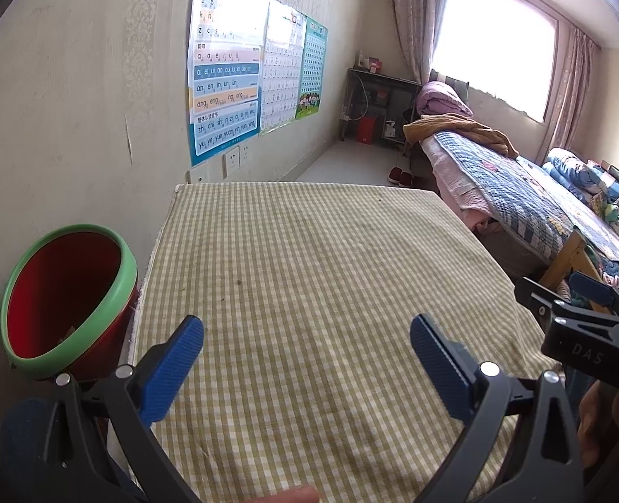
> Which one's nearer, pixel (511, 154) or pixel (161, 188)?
Pixel (161, 188), by the look of it.
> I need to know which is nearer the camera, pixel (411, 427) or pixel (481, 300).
Pixel (411, 427) is the nearer one.
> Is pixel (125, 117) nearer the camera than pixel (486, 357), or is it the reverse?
Looks like pixel (486, 357).
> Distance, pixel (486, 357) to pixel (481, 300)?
Straight line: 9.3cm.
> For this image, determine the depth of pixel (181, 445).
13.9cm, roughly.
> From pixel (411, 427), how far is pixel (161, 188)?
Just about 68.0cm.
